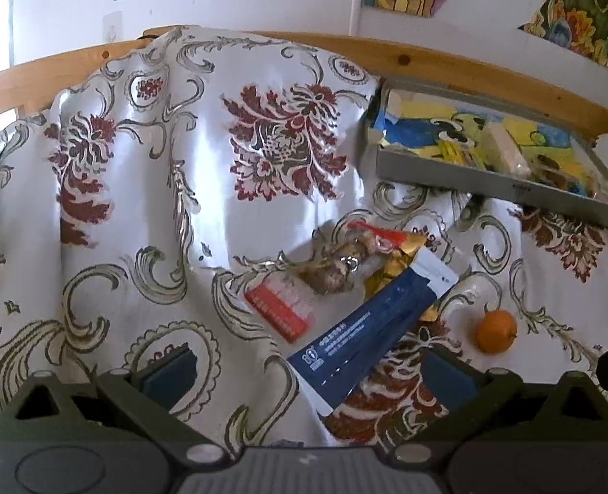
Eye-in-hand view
* **deeper object, the spot at pixel (287,166) vs the spot at pixel (98,215):** The spot at pixel (287,166)
* **point-to-point distance the spot at pixel (337,57)–the spot at pixel (287,166):** 9.3 in
* **the spot at pixel (345,298) z-depth:** 10.2 in
* **measured depth of the spot at pixel (35,130):** 9.8 in
* **the spot at pixel (337,57) vs the spot at pixel (50,29) farther:** The spot at pixel (50,29)
* **spatial distance the spot at pixel (227,323) to the spot at pixel (50,29):** 39.0 in
* **measured depth of the spot at pixel (227,323):** 8.7 in
